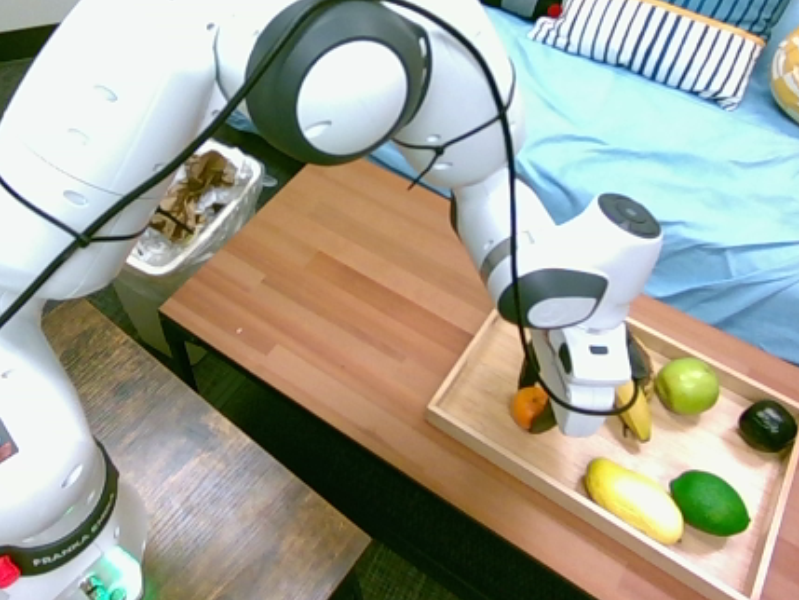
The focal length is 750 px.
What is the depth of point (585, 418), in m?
0.820
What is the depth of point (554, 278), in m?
0.721
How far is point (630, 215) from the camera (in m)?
0.741
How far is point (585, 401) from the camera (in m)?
0.806
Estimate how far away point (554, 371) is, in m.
0.887
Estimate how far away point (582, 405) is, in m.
0.808
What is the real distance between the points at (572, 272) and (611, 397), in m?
0.177
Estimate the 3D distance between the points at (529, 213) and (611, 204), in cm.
8.0
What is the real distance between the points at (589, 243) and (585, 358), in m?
0.142
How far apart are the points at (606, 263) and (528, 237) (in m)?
0.078
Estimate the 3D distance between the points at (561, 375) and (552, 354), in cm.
3.4
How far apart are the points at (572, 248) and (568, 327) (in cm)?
8.2
